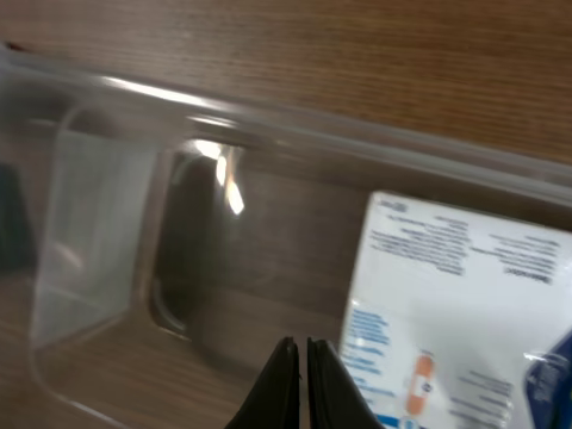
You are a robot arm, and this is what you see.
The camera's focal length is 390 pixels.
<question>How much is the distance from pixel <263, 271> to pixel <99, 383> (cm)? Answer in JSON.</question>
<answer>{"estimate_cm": 12.8}</answer>
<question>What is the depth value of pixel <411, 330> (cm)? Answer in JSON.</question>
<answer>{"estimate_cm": 14.4}</answer>
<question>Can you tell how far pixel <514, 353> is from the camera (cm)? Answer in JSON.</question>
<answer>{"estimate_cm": 13.5}</answer>
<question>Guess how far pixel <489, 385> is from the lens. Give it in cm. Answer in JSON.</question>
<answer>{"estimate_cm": 13.8}</answer>
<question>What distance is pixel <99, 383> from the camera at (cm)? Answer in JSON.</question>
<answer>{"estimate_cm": 23.8}</answer>
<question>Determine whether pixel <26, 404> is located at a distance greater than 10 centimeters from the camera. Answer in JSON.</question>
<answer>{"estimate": true}</answer>
